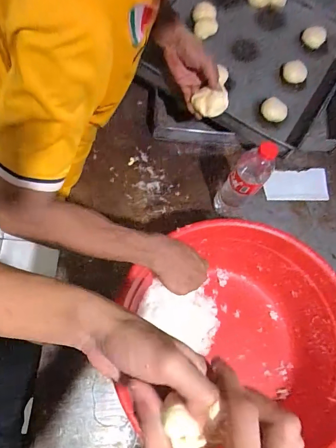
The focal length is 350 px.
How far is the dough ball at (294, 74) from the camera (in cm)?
81.7
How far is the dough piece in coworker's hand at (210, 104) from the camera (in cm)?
68.8
